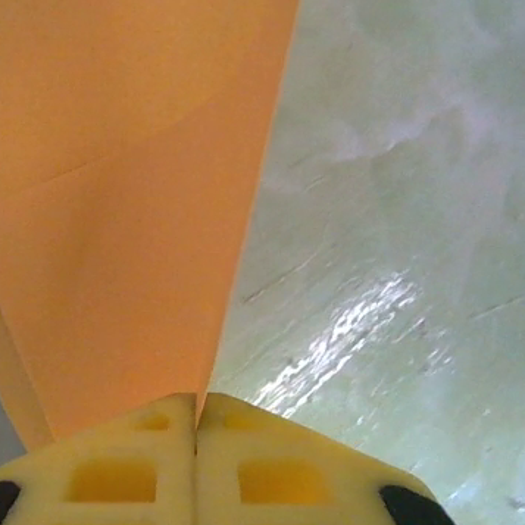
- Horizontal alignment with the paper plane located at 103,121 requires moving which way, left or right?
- left
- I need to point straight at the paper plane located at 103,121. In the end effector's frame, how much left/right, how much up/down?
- 2 centimeters left / 3 centimeters up
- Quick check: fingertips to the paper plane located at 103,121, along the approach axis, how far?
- 3 centimeters
